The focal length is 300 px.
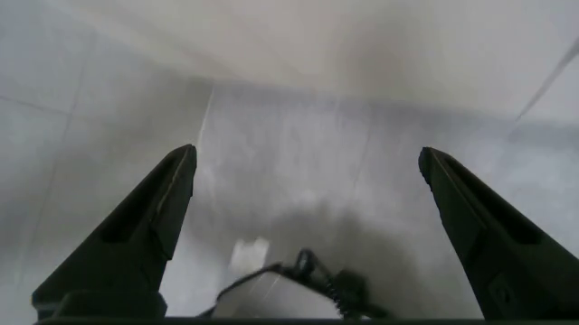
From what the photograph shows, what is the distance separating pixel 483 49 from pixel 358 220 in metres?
0.446

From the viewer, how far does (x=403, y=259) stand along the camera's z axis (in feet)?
2.081

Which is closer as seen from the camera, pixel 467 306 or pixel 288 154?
pixel 467 306

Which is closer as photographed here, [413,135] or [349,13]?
[349,13]

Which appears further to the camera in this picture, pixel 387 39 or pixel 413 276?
pixel 413 276

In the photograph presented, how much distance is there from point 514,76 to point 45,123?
840 millimetres

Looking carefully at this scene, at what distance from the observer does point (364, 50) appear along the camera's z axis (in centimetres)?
42.2

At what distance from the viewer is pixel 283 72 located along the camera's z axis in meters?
0.608

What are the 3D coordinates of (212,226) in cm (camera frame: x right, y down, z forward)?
(-23.0, 19.5, 89.7)

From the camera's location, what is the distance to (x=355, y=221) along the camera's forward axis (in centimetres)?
69.6

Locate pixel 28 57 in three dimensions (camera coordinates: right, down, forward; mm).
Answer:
(-506, -203, 578)

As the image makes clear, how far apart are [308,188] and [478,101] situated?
1.374ft

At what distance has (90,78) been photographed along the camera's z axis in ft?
2.209

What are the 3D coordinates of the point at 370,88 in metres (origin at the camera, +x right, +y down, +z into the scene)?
(0.155, -0.140, 0.568)

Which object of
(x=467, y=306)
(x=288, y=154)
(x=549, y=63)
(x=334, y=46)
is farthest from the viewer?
(x=288, y=154)

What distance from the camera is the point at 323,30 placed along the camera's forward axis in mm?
397

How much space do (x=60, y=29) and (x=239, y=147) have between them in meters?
0.485

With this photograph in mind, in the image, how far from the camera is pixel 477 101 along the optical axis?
1.603ft

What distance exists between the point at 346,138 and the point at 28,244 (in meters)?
0.760

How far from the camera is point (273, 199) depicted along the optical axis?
81.1 cm

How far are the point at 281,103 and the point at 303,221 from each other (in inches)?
13.11

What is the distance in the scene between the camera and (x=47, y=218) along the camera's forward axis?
2.204 ft

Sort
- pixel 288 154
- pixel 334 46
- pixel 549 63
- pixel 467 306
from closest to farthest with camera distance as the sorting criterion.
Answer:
pixel 549 63 < pixel 334 46 < pixel 467 306 < pixel 288 154
